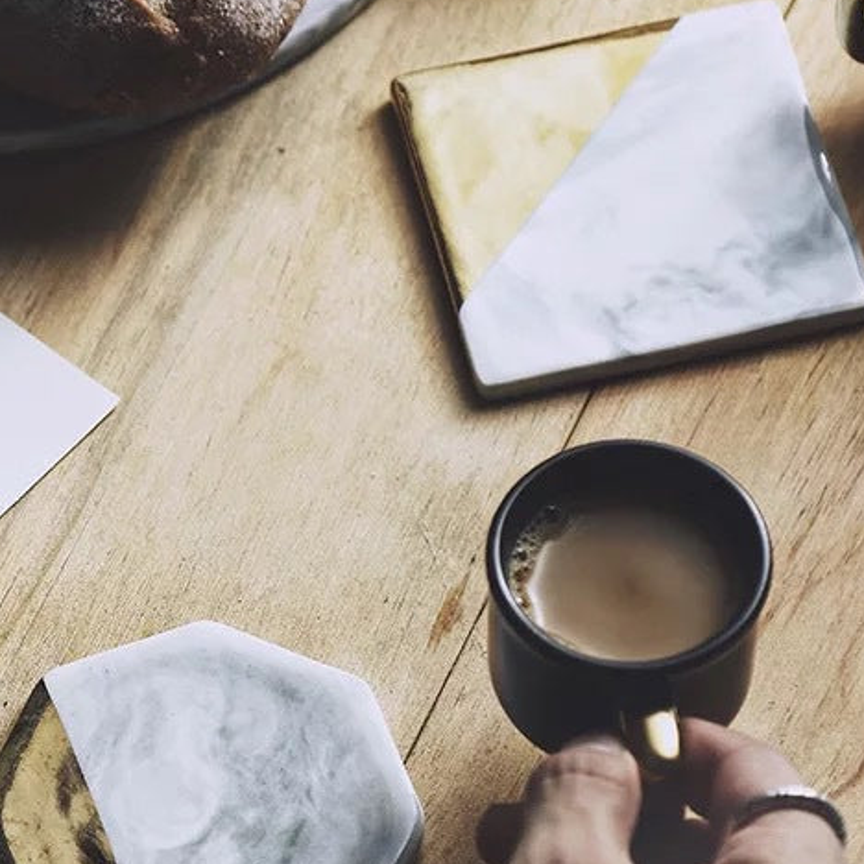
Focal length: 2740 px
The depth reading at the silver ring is 56.9 cm.
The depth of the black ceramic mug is 54.1 cm.
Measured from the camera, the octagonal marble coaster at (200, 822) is 60.7 cm away.
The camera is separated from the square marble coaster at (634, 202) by 65.9 cm.
